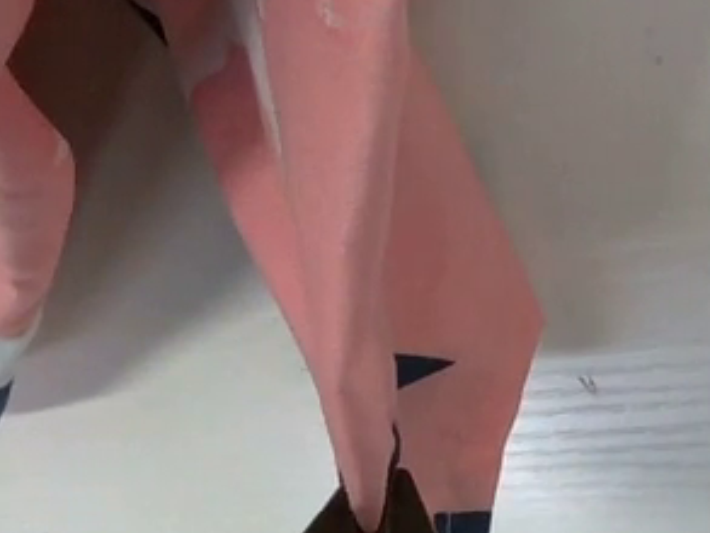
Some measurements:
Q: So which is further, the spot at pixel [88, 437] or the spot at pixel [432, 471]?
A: spot at pixel [88, 437]
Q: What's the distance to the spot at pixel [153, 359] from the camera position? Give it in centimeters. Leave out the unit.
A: 24.2
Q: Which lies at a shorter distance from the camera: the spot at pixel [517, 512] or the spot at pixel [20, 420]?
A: spot at pixel [517, 512]
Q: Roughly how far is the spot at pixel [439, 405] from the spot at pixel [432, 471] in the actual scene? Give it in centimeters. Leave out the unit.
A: 1.3
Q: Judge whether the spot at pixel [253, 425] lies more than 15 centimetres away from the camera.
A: yes
